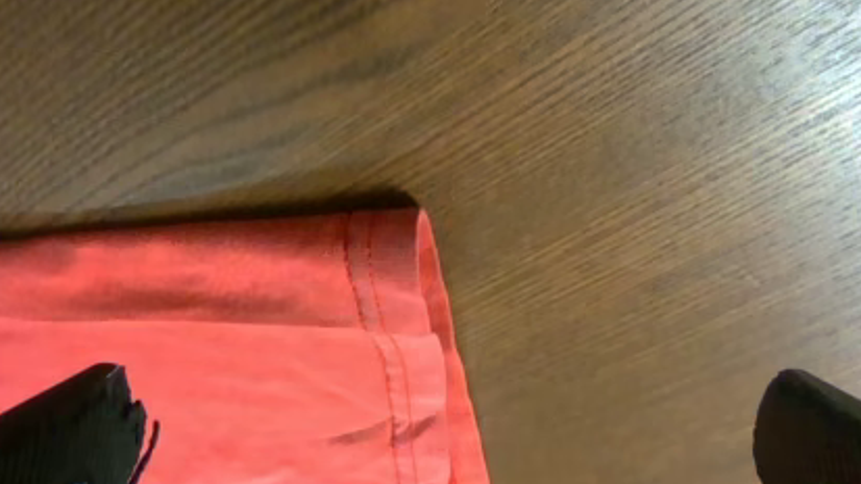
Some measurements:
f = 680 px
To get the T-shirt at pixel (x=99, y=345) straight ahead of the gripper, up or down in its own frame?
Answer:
The gripper should go down.
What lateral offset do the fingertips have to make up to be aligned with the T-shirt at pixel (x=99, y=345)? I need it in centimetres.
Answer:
Close to 11.0 centimetres to the left.
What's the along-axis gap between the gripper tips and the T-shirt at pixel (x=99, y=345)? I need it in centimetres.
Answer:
Approximately 9.4 centimetres.
